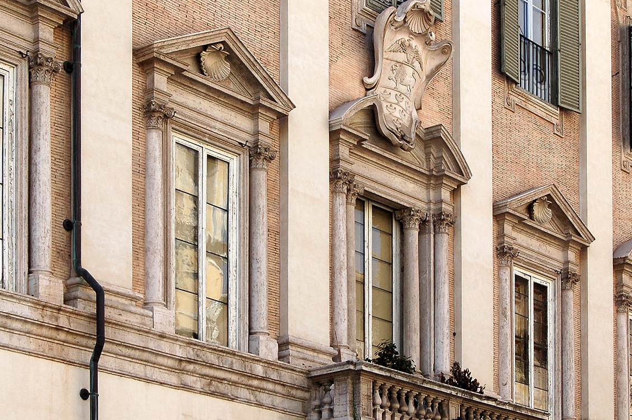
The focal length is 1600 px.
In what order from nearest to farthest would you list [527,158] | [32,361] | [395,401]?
[32,361], [395,401], [527,158]

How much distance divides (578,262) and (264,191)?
6585 mm

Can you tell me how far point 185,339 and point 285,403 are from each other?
1.67 metres

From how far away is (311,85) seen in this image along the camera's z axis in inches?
721

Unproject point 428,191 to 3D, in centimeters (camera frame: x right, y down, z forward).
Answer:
(141, -23, 1997)

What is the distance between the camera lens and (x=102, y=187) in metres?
15.5

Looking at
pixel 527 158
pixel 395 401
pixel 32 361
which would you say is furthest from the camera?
pixel 527 158

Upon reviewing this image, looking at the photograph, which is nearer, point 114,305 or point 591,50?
point 114,305

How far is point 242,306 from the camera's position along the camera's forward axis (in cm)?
1714

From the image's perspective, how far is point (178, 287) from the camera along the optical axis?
16477 mm

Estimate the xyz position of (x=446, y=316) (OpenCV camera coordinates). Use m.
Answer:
(1.59, 1.30, 19.59)

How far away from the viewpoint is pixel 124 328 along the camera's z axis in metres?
15.3

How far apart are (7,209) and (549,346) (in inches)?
370

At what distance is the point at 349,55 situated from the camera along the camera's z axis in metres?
19.2

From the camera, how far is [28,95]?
15.2 meters

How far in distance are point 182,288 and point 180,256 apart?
0.34m

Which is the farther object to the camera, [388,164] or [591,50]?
[591,50]

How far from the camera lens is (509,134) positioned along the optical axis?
21.6 m

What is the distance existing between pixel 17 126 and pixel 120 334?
2193 mm

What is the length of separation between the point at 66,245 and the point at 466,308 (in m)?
6.50

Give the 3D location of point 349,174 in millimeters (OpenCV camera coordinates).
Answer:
(388, -417, 18571)

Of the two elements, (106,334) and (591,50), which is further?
(591,50)

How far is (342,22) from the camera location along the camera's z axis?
1913 cm
